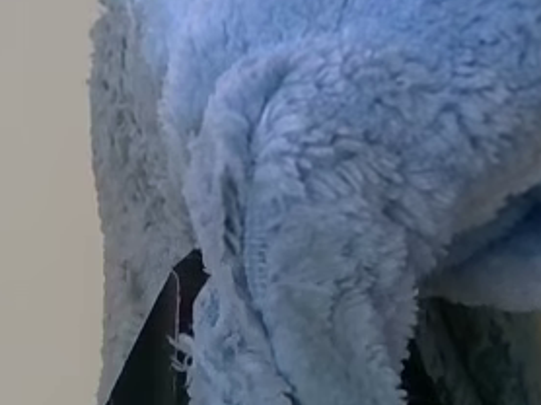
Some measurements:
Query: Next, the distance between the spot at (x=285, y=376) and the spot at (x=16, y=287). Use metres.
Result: 0.118
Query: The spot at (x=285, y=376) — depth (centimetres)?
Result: 7.2
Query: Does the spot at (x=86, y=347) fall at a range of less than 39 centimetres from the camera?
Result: Yes
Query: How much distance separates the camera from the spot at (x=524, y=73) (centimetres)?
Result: 7.9
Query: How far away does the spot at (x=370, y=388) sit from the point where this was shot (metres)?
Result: 0.073
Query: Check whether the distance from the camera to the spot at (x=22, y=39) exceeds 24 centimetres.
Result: No
